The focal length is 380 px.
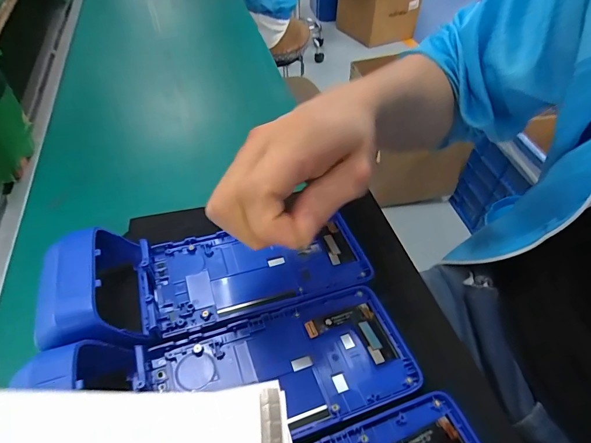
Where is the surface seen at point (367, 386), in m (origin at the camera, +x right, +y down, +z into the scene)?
(0.045, 0.103, 0.235)

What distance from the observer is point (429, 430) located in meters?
0.217

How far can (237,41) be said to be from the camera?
1102 millimetres

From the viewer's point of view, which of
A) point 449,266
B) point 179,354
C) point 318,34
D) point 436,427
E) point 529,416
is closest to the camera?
point 436,427

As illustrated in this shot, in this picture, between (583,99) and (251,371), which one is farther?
(583,99)

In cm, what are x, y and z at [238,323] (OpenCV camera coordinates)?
(-3.9, 7.0, 25.9)

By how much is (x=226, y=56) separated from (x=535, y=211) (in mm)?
984

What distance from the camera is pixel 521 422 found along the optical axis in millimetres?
320

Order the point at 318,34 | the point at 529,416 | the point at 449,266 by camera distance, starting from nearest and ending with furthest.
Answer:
1. the point at 529,416
2. the point at 449,266
3. the point at 318,34

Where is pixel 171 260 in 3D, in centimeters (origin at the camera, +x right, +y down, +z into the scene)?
(-9.7, 3.0, 29.5)

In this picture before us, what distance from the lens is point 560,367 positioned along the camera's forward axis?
1.083ft

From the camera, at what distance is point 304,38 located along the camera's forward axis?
127.8 centimetres

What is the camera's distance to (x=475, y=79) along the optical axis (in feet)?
1.095

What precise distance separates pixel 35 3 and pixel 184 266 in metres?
0.747

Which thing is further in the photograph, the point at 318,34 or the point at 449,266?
the point at 318,34

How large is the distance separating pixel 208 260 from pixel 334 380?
13.0 cm

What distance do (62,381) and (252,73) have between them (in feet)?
3.770

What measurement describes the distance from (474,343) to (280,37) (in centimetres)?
115.2

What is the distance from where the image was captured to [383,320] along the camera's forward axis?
269 millimetres

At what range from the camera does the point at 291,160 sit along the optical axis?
18.0cm

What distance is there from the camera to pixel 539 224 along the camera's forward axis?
33.0cm

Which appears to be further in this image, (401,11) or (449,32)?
(401,11)

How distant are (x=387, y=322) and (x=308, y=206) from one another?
0.122m
